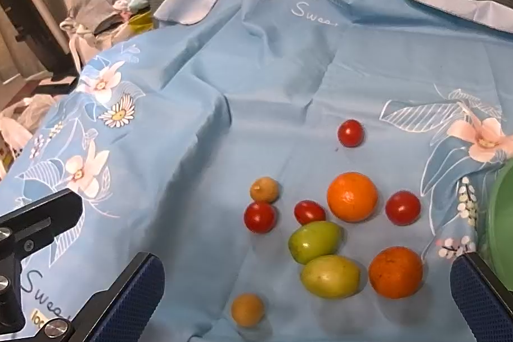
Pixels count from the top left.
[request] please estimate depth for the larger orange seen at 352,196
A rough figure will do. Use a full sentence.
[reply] The larger orange seen at 352,196 is at a depth of 0.29 m.
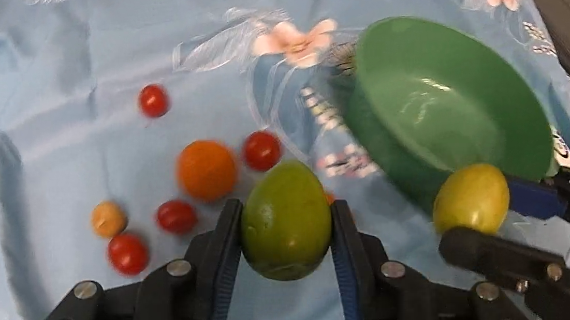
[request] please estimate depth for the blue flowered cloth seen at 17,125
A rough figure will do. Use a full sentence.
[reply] The blue flowered cloth seen at 17,125 is at a depth of 0.21 m.
